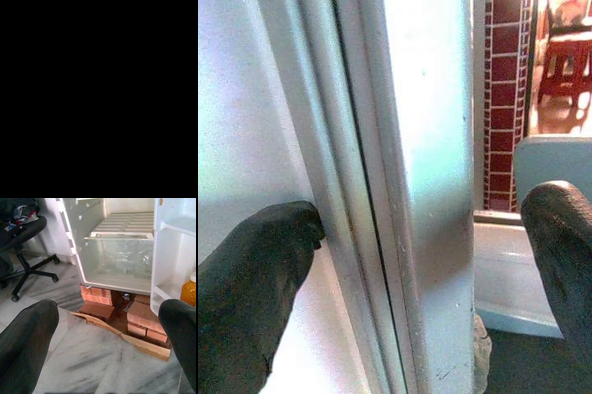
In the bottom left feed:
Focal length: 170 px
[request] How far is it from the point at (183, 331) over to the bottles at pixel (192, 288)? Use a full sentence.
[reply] Going straight from the point at (183, 331) to the bottles at pixel (192, 288) covers 44.8 cm.
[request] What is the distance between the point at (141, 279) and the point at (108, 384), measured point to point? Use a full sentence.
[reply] Going straight from the point at (141, 279) to the point at (108, 384) covers 52.5 cm.
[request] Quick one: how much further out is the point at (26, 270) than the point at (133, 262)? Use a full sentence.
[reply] The range offset of the point at (26, 270) beyond the point at (133, 262) is 61.5 cm.
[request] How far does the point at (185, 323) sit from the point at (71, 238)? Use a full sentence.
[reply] The actual distance between the point at (71, 238) and the point at (185, 323) is close to 73.6 cm.
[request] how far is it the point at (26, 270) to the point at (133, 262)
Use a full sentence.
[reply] The 3D distance between the point at (26, 270) and the point at (133, 262) comes to 100.3 cm.
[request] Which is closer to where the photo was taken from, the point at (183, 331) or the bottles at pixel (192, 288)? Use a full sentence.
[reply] Comparing the point at (183, 331) and the bottles at pixel (192, 288), the smaller distance from the camera belongs to the point at (183, 331).
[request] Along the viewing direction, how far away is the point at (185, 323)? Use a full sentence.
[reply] The z-distance from the camera to the point at (185, 323) is 7.5 cm.
